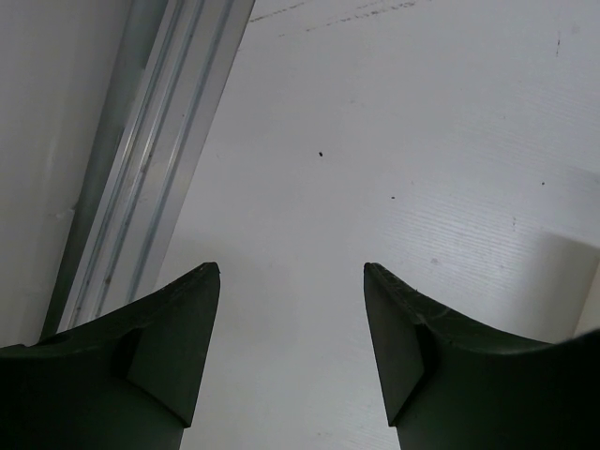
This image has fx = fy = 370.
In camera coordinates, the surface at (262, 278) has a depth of 35 cm.
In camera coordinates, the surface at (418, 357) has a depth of 8 cm.
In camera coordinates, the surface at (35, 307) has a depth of 41 cm.
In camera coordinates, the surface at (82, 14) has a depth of 38 cm.
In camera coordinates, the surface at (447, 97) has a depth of 35 cm.
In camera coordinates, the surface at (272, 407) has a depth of 35 cm.
